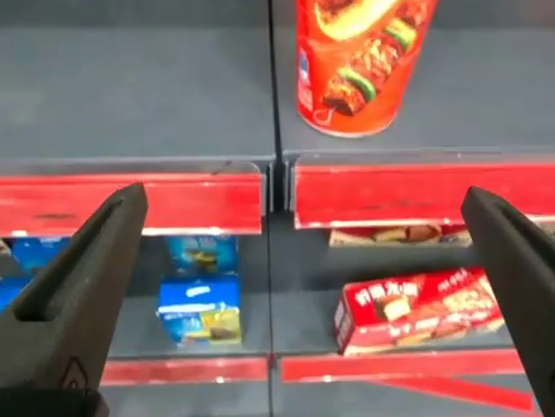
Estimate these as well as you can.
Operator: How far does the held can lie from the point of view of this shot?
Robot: not visible
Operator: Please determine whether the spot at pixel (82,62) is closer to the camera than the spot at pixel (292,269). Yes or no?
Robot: yes
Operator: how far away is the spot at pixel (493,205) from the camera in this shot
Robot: 4.4 inches
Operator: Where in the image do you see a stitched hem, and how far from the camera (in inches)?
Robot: no stitched hem in this image
